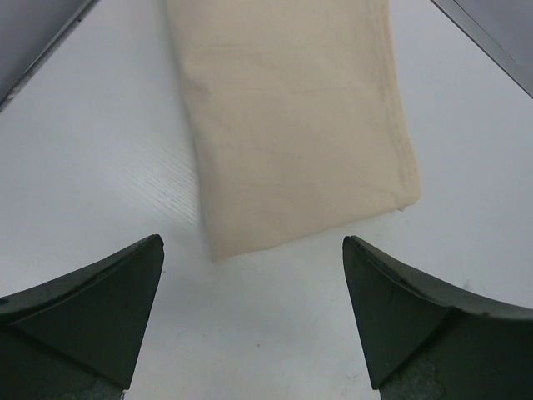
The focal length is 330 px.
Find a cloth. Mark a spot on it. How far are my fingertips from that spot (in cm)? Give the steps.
Where the fingertips would meet: pixel (253, 241), depth ~ 14.9 cm
Cloth: pixel (304, 152), depth ~ 26.1 cm
Forward = object depth - fingertip depth = 26.1 - 14.9 = 11.2 cm
Right of the fingertips ~ 3.6 cm
Down from the fingertips ~ -5.8 cm
Total distance = sqrt(forward**2 + right**2 + down**2) = sqrt(11.2**2 + 3.6**2 + (-5.8)**2) = 13.1 cm
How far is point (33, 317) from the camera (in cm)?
6.6
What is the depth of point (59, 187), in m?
0.27
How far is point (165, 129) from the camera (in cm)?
29.4
